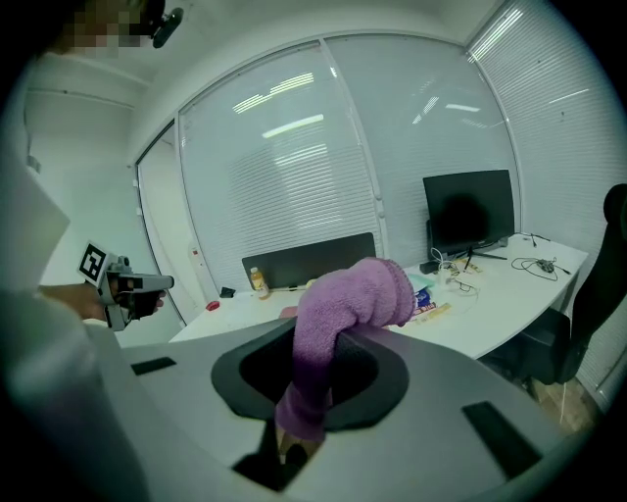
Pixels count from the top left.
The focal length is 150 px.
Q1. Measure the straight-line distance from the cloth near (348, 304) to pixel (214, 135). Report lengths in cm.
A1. Around 123.8 cm, point to point.

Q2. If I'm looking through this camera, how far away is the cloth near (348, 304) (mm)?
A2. It's 83 mm away.

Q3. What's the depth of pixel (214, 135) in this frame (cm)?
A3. Roughly 73.7 cm.

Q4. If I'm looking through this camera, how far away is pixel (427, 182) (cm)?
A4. Looks like 52.3 cm.

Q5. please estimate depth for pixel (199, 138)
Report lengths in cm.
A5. About 75.2 cm.

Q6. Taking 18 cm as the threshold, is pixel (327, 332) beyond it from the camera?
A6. No

